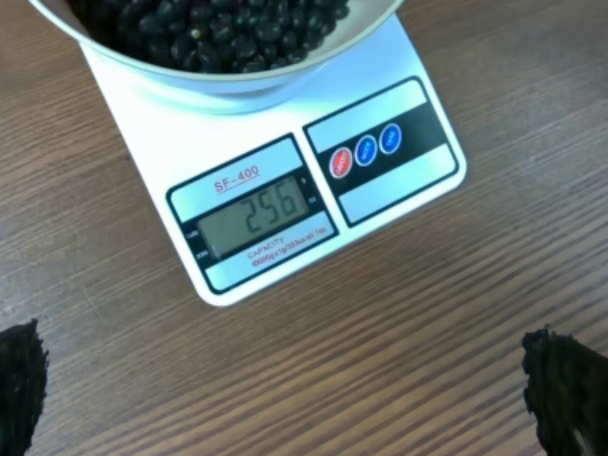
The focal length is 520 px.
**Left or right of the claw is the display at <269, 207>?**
Left.

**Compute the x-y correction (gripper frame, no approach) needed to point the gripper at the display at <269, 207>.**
1.3 centimetres to the left / 5.4 centimetres down.

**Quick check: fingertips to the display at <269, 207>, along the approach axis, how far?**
15.1 centimetres.

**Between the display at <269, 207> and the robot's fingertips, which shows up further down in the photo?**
The robot's fingertips.

